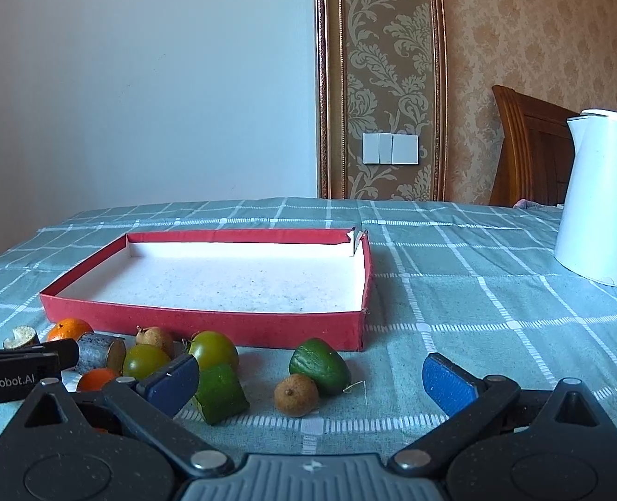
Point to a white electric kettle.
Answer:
[612, 197]

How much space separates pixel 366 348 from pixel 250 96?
0.834 meters

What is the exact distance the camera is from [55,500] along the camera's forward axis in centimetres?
3.3

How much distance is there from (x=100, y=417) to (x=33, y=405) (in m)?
0.020

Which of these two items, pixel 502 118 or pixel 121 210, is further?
pixel 502 118

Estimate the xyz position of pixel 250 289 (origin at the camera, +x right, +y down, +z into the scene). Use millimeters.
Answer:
(-59, 40, 352)

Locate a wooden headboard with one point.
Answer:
[533,146]

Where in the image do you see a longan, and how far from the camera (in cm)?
[297, 394], 18.6 cm

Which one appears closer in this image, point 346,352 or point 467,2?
point 346,352

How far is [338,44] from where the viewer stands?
82.5 centimetres

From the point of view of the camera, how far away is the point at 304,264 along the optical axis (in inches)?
15.87

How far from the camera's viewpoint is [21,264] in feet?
1.427

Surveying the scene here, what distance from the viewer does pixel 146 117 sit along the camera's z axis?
2.841 ft

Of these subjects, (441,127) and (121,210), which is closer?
(121,210)

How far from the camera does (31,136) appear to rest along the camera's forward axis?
2.591 feet

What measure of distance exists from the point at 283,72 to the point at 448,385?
0.947 metres

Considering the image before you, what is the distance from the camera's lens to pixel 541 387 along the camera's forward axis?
0.195 meters

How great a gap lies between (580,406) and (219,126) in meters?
0.983

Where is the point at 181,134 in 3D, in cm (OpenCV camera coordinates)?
(-35.6, -33.2, 89.9)

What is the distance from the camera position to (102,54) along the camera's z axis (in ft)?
2.540
